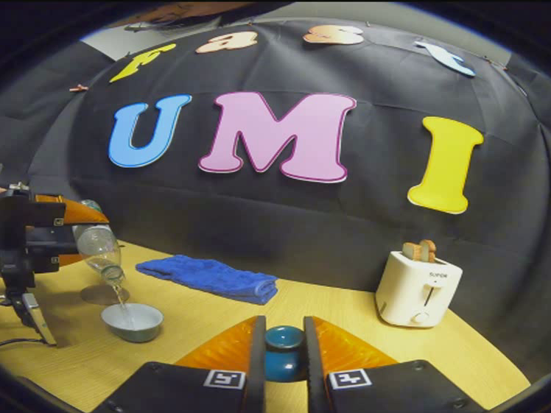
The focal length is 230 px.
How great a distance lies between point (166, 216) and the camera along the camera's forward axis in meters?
0.635

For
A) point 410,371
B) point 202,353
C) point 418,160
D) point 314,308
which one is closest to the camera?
point 410,371

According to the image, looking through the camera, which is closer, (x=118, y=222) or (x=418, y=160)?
(x=418, y=160)

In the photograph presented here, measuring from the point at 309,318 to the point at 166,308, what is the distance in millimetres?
309

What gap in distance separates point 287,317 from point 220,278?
0.216 metres

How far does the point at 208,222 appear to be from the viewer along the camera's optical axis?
0.601 m

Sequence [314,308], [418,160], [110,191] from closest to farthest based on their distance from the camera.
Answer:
[314,308]
[418,160]
[110,191]

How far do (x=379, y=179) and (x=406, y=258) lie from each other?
0.219 m

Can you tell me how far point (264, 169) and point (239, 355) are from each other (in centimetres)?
50.2

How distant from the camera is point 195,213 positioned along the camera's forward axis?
60.8 cm

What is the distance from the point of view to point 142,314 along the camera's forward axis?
0.794 ft

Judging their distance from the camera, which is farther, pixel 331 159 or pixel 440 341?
pixel 331 159

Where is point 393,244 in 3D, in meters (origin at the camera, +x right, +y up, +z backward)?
(0.294, -0.095, -0.491)

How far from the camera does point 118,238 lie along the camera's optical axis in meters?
0.691

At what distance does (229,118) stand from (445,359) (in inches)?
30.10

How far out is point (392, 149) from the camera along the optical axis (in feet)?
1.554

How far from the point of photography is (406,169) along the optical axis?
1.542 feet

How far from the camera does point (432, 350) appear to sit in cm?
21.2

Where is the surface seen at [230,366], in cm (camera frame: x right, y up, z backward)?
(-2.0, -7.4, -6.7)

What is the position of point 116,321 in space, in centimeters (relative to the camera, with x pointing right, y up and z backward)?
(-22.6, -16.2, -20.2)

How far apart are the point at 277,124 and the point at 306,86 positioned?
0.158 m

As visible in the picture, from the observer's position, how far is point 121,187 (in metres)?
0.666

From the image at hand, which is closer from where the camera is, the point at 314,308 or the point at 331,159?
the point at 314,308
